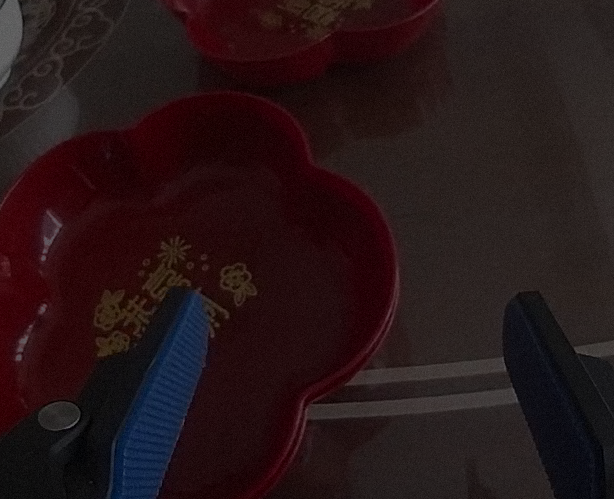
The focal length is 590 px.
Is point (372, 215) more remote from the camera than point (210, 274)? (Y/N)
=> N
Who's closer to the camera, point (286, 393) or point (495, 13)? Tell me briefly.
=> The nearer one is point (286, 393).
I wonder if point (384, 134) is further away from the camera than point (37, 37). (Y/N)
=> N
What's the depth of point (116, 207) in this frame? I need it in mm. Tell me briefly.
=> Its depth is about 276 millimeters.
